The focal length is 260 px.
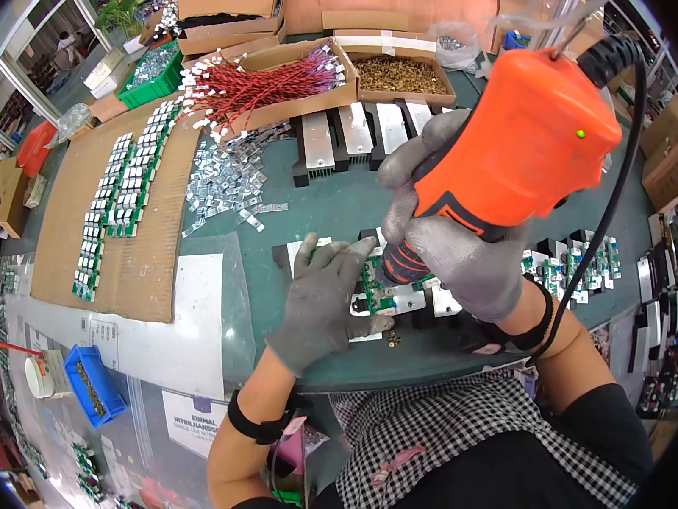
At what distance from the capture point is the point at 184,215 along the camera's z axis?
0.39 meters

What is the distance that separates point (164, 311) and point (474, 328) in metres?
0.42

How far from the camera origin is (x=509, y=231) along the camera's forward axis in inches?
4.29

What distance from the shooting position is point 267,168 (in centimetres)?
40.4

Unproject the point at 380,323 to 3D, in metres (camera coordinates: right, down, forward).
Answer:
(0.047, 0.076, 0.282)

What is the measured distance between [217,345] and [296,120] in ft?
1.23

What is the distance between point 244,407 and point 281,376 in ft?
0.19

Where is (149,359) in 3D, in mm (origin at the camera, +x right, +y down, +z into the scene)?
(-304, 176, 317)

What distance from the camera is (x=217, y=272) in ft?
1.19

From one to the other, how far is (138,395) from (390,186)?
0.49 m

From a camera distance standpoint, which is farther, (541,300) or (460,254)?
(541,300)

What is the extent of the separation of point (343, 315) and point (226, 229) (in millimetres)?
235

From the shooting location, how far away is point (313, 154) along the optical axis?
37.4cm

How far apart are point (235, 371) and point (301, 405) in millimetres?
105

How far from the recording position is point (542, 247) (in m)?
0.35

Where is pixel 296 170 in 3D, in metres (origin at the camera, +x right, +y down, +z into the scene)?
(-0.062, -0.123, 0.365)

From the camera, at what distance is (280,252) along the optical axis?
1.095ft

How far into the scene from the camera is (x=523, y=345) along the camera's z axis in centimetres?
19.7

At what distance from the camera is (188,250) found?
375 mm
